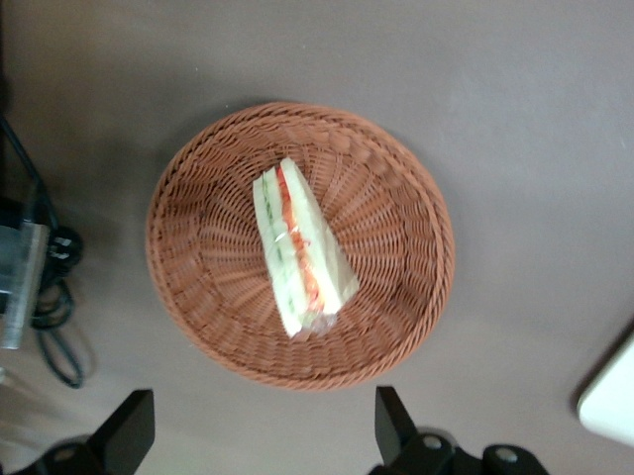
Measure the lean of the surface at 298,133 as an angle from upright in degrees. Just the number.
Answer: 27
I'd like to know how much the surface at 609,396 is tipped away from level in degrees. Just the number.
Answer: 4
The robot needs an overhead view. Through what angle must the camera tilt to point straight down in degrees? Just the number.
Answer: 21
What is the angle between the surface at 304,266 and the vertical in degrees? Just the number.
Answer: 52
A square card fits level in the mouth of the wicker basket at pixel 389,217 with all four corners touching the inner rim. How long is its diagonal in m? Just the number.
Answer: 0.272
